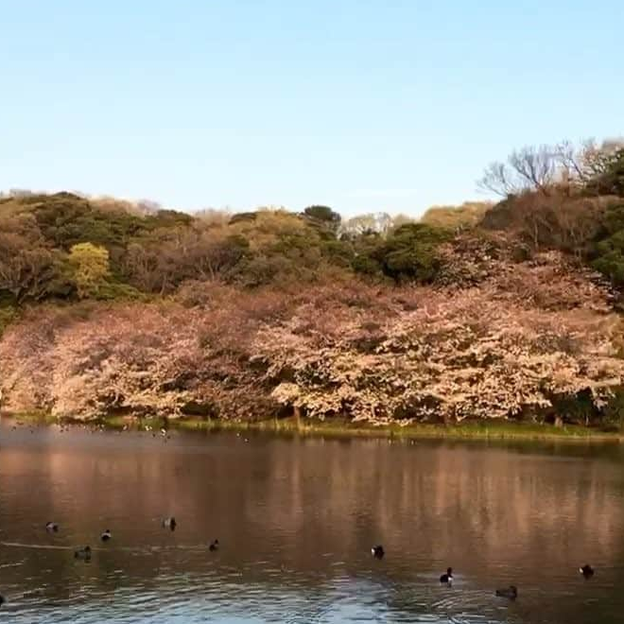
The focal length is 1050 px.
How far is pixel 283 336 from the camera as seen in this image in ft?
138

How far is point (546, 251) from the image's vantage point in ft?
180

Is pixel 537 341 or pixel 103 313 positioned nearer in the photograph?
pixel 537 341

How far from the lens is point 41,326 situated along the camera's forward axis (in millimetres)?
50986

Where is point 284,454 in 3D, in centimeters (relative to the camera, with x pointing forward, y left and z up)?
(3238, 86, -438)

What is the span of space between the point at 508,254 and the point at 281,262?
16.0m

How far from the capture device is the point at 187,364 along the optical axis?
143ft

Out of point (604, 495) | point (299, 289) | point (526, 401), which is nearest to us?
point (604, 495)

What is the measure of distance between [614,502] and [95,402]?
88.2 feet

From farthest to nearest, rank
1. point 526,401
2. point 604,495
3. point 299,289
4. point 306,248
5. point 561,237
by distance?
point 306,248 → point 561,237 → point 299,289 → point 526,401 → point 604,495

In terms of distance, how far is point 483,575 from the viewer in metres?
16.6

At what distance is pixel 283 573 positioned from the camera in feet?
53.6

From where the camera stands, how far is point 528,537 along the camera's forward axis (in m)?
19.9

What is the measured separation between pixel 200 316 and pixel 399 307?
9383 millimetres

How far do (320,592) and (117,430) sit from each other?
2743 cm

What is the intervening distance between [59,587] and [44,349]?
3508 centimetres

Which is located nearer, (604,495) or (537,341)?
(604,495)

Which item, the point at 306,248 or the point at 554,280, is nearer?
the point at 554,280

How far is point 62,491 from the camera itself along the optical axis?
24073 mm

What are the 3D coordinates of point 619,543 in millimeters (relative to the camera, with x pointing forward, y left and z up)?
(19477, -5692, -4276)

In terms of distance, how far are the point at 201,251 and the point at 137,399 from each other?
2952cm

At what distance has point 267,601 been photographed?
14.7 meters

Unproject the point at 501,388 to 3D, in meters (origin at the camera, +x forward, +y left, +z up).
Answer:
(39.17, -7.05, -2.83)
